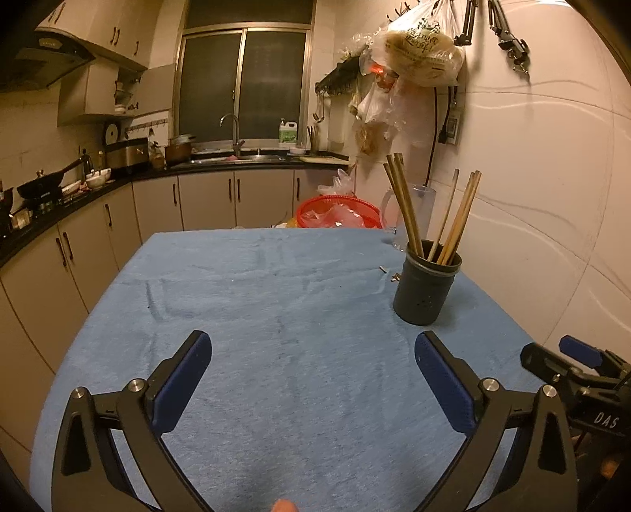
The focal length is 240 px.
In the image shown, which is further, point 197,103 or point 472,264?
point 197,103

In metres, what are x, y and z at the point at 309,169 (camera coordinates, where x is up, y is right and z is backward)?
(0.562, -0.029, -1.402)

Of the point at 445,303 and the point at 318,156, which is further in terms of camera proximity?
the point at 318,156

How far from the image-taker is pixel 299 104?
1734 millimetres

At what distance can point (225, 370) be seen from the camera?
0.224m

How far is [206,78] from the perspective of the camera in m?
1.431

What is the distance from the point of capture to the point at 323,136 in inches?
69.02

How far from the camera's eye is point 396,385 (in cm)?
22.4

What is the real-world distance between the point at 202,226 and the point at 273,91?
1.267 m

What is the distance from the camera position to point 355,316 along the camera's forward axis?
0.324 meters

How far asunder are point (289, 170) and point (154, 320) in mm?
1281

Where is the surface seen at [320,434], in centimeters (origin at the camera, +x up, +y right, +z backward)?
(-15.1, 0.6, -17.4)

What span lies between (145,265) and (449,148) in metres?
0.824

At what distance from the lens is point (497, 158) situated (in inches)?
16.43

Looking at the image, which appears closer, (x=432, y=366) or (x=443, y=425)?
(x=432, y=366)

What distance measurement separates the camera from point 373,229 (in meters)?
0.631

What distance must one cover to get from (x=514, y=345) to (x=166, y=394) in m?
0.422
